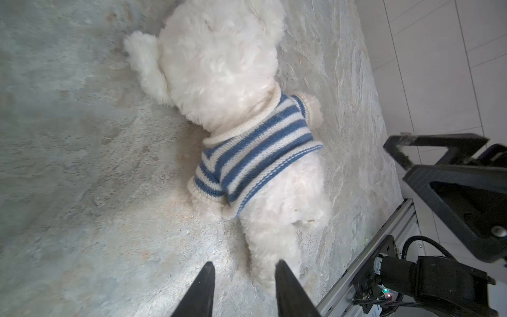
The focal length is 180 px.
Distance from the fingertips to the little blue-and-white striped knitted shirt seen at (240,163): 85 millimetres.
